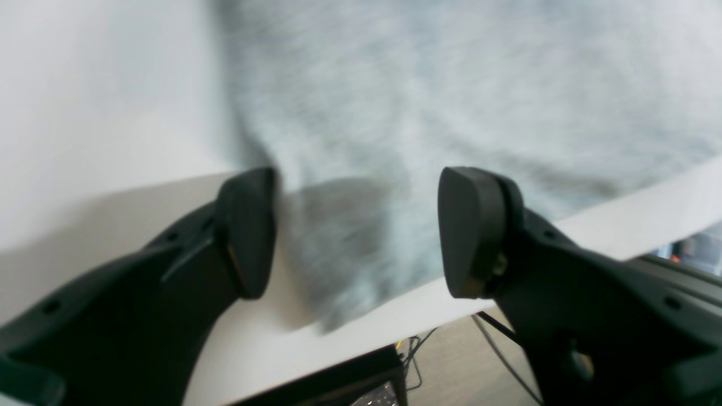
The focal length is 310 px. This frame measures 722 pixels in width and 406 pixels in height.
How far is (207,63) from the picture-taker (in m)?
0.106

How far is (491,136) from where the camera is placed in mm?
148

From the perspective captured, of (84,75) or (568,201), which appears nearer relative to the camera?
(84,75)

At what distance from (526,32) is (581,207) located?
98 mm

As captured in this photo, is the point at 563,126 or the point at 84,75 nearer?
the point at 84,75

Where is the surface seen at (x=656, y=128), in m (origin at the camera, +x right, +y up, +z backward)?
(0.166, 0.044, -0.173)

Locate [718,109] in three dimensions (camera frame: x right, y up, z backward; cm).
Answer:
(21.2, 5.9, -18.0)

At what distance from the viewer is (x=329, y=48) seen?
12.0cm

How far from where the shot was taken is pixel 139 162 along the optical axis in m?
0.107

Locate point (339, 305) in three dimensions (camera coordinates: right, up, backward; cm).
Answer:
(-1.3, -4.6, -14.1)

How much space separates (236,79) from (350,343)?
12.6cm

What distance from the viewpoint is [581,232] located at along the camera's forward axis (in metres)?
0.173

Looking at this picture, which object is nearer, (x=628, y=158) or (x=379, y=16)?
(x=379, y=16)

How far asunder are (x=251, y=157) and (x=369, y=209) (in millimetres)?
53

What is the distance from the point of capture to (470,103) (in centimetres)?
14.2

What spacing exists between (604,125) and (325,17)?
0.154m

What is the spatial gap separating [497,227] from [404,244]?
0.070 metres

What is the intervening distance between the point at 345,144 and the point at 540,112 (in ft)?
0.332

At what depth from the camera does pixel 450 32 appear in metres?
0.132

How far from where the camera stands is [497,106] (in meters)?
0.146

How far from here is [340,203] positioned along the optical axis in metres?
0.134
